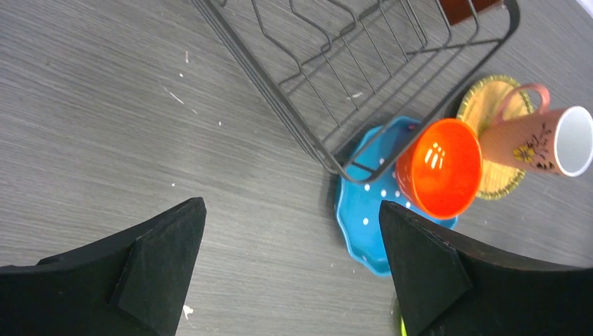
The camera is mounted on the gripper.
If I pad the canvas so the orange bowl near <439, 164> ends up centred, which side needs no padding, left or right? Left.
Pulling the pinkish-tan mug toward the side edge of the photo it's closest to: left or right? Right.
